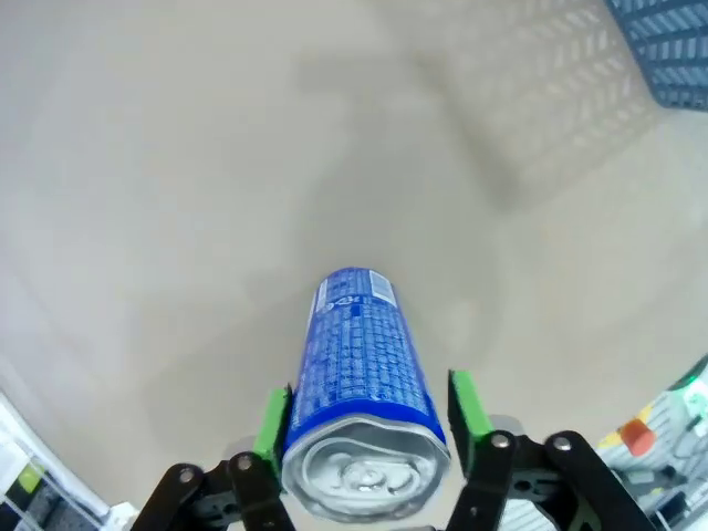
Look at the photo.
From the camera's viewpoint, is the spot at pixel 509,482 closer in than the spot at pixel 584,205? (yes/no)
yes
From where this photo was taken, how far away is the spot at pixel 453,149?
0.206 meters
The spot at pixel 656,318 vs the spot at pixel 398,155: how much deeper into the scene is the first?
0.040 meters
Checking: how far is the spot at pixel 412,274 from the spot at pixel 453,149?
0.074 meters
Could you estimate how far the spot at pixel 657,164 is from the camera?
0.209 meters
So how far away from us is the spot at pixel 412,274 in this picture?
0.228 meters
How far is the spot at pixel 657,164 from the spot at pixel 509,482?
0.246 meters
